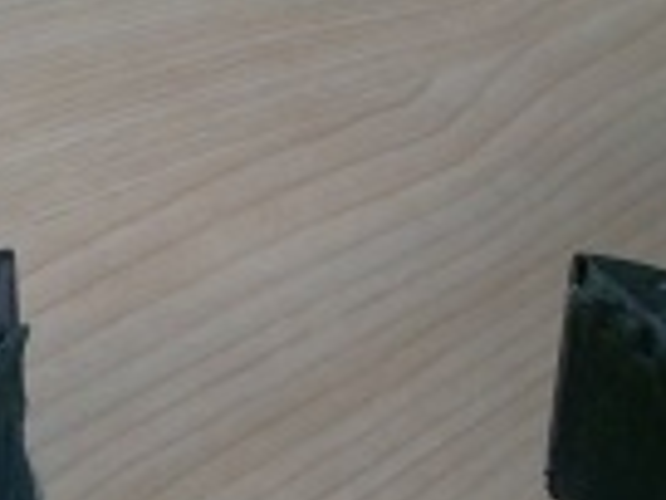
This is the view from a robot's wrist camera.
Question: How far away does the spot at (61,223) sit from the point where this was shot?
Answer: Approximately 19.5 cm

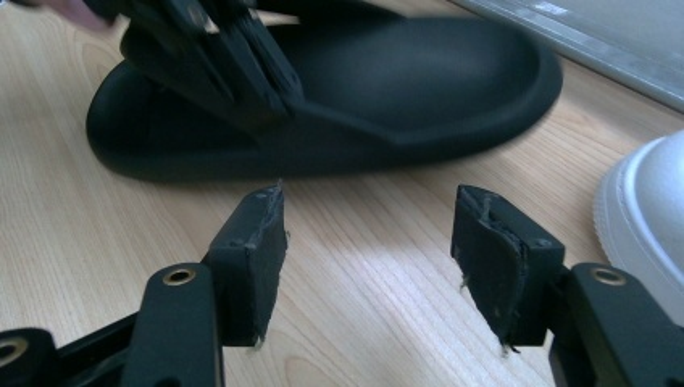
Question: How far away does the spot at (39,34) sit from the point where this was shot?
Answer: Approximately 32.1 cm

